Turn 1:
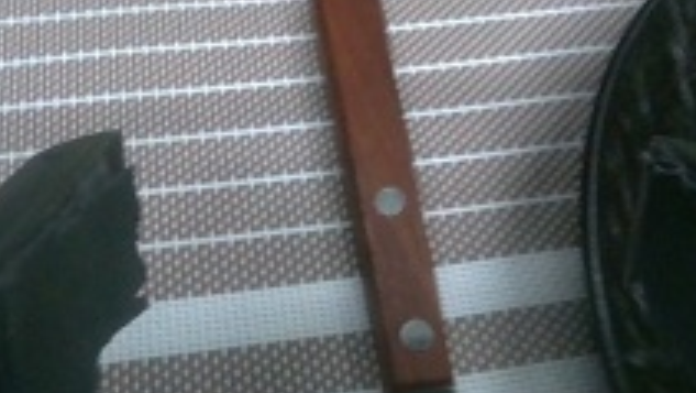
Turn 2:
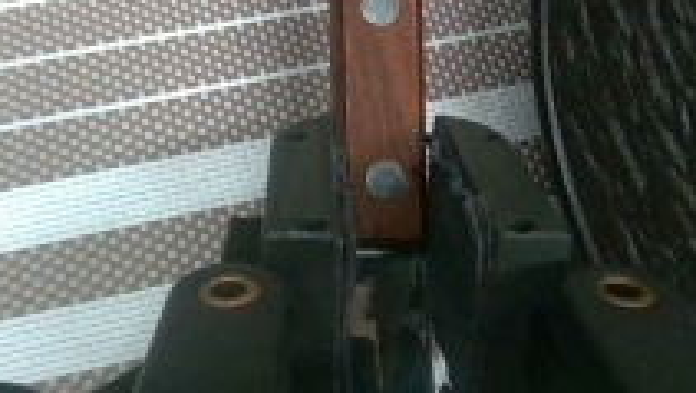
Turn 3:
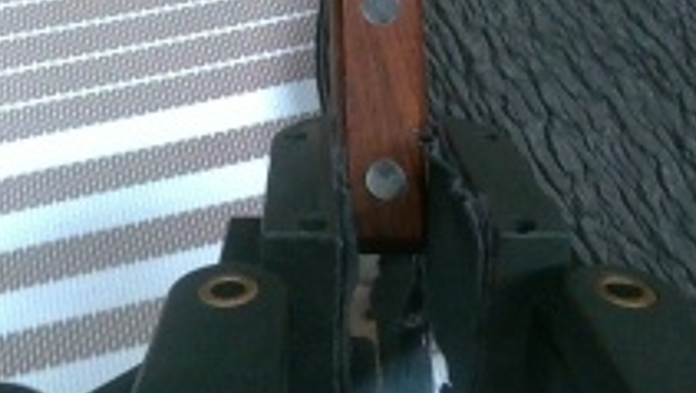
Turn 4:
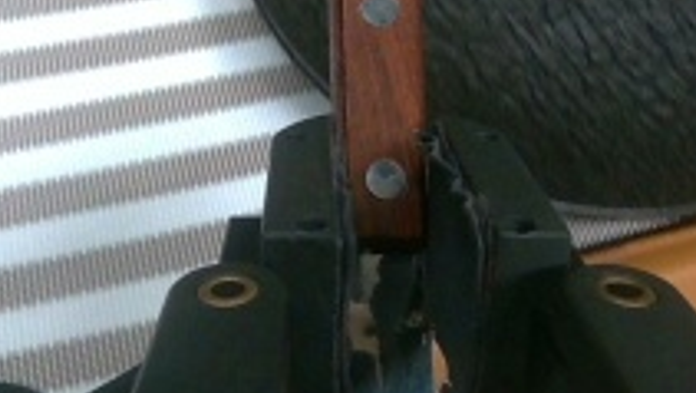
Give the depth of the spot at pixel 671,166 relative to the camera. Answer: 20.1 centimeters
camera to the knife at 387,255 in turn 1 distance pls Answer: 14.3 centimeters
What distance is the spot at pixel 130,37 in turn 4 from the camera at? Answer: 21.6 centimeters
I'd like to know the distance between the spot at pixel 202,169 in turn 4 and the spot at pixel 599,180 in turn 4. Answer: 10.9 centimeters
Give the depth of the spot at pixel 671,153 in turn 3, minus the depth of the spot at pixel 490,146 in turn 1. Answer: 4.8 centimeters
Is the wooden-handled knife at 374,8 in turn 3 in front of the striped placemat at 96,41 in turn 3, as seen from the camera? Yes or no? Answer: yes
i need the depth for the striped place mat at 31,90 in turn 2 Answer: 13.2 centimeters
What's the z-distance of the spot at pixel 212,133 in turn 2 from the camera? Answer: 13.2 centimeters
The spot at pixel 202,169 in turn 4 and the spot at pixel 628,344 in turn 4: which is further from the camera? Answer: the spot at pixel 202,169 in turn 4
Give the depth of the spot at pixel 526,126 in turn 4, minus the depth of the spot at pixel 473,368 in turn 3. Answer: 12.5 centimeters
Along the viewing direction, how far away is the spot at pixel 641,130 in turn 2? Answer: 12.0 centimeters
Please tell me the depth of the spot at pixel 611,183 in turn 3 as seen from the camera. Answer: 20.8 centimeters
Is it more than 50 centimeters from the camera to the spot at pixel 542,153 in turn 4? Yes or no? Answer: no
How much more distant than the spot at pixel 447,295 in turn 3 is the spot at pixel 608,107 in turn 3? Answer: 13.0 centimeters
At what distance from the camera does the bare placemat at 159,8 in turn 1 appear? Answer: 17.8 centimeters
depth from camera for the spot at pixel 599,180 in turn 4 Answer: 19.6 centimeters
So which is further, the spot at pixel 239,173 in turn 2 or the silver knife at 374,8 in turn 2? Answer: the spot at pixel 239,173 in turn 2
